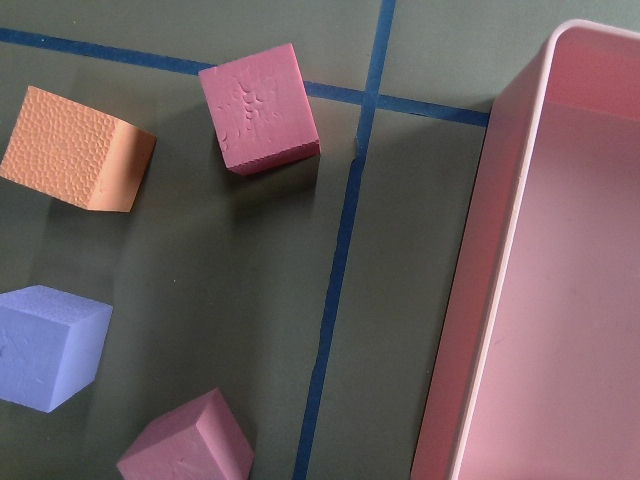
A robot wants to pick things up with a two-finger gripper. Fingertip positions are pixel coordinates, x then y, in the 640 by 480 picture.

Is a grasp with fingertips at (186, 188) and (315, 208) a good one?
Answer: No

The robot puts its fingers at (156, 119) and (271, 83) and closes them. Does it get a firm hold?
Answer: No

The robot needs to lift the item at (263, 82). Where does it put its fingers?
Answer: [[207, 134], [324, 100]]

